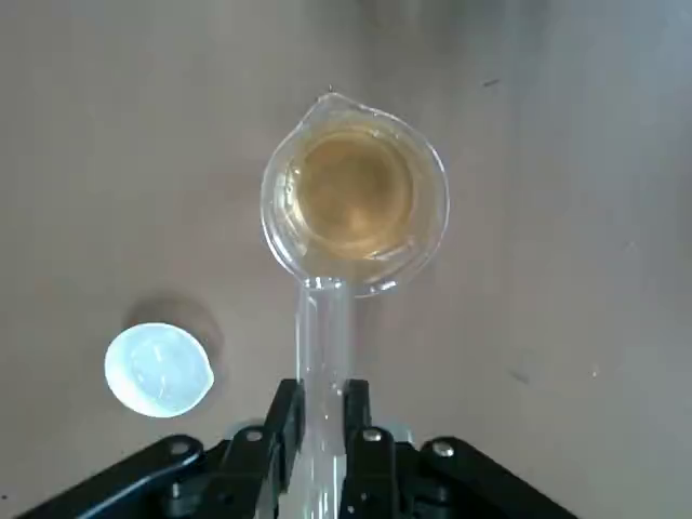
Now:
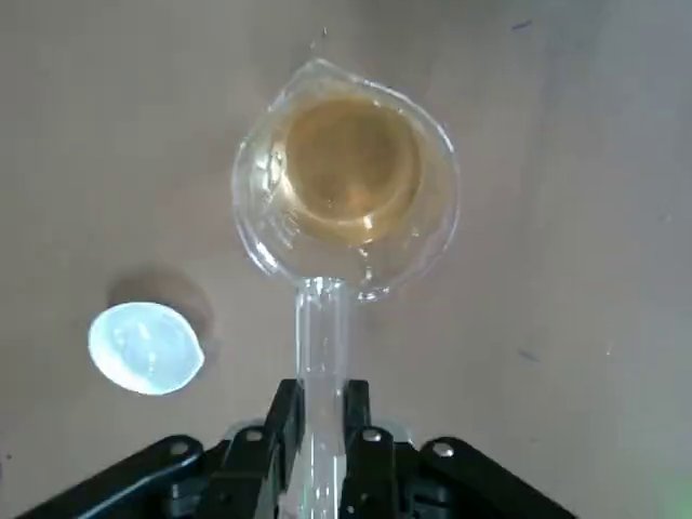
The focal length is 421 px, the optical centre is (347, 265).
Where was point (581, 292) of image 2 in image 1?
[563, 311]
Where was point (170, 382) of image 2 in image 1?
[180, 404]
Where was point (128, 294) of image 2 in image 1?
[144, 318]
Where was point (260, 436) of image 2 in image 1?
on the gripper
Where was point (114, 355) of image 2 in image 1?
[128, 377]
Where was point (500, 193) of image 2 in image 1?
[482, 220]
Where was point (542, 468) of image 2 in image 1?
hidden
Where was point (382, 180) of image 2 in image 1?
[379, 207]
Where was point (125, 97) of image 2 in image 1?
[157, 140]
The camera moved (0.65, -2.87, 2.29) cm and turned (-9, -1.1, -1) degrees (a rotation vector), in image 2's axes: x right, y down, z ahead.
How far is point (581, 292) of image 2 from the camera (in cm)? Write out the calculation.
Match in image 1: (563, 311)
Lens distortion: small
With the camera's turn undone = (563, 311) rotated by (9, 1.1, 1) degrees = (572, 249)
Disparity in y = 249 - 292 = -43 px
Pixels from centre = 249 - 265 = -16 px
Depth = (focal length × move down - pixels from centre × move ahead) / disparity = (421 × (-2.87) - (-16) × 2.29) / (-43) = (-1208.27 - (-36.64)) / (-43) = -1171.63 / (-43) = 27.2 cm
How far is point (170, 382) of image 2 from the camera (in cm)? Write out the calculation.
Match in image 1: (180, 404)
Lens distortion: small
With the camera's turn undone = (180, 404) rotated by (9, 1.1, 1) degrees = (194, 330)
Disparity in y = 330 - 382 = -52 px
Pixels from centre = 330 - 265 = 65 px
Depth = (focal length × move down - pixels from centre × move ahead) / disparity = (421 × (-2.87) - 65 × 2.29) / (-52) = (-1208.27 - 148.85) / (-52) = -1357.12 / (-52) = 26.1 cm
